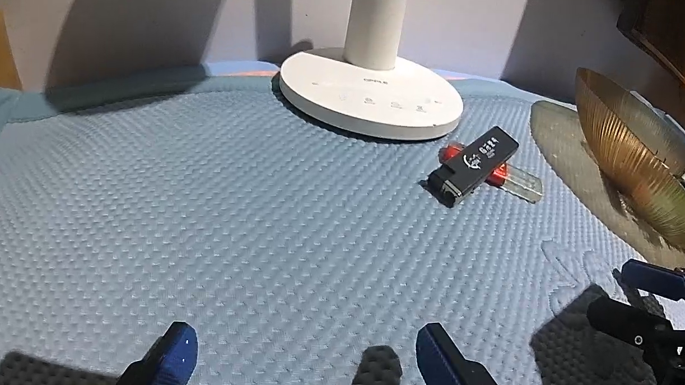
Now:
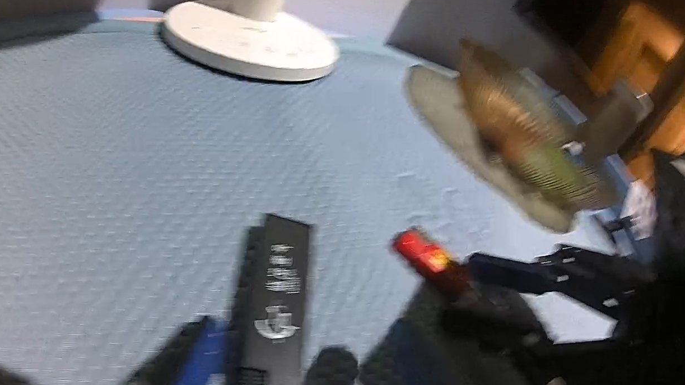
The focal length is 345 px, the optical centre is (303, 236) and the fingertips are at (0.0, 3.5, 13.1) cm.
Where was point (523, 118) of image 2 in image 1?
[642, 150]
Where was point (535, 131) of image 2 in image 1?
[654, 163]
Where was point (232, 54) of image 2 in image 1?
[358, 114]
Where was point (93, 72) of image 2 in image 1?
[210, 139]
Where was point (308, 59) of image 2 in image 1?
[437, 113]
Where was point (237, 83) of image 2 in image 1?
[368, 145]
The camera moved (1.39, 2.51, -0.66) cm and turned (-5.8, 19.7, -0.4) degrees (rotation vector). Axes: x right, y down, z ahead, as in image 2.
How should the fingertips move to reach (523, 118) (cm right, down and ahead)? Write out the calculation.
Match in image 1: (642, 150)
Lens distortion: too large to triangulate
Depth by eye ≈ 23.9 cm
Right of the camera ≈ 18.8 cm
Down from the camera ≈ -10.1 cm
From the fingertips = (right, down, depth) − fingertips = (18.8, -10.1, 23.9) − (0.0, 3.5, 13.1) = (18.8, -13.6, 10.8) cm
Between the fingers? no
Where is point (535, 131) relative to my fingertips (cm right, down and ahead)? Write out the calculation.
Match in image 1: (654, 163)
Lens distortion: too large to triangulate
Depth by eye ≈ 23.5 cm
Right of the camera ≈ 19.7 cm
Down from the camera ≈ -9.0 cm
From the fingertips = (right, down, depth) − fingertips = (19.7, -9.0, 23.5) − (0.0, 3.5, 13.1) = (19.7, -12.5, 10.4) cm
Between the fingers? no
